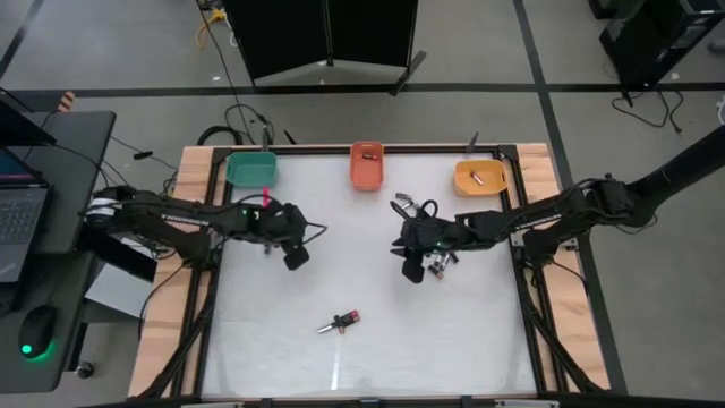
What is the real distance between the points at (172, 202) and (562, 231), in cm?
83.9
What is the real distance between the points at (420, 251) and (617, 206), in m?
0.404
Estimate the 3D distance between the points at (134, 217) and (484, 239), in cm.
69.6
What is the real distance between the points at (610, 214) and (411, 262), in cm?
40.5
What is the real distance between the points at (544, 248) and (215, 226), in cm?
76.5
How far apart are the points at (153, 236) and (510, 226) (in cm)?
76.7
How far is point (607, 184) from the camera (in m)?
0.696
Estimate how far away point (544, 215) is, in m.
0.705
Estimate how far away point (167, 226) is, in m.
0.827
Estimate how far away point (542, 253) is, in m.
0.891
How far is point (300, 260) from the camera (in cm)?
89.1
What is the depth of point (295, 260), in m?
0.895
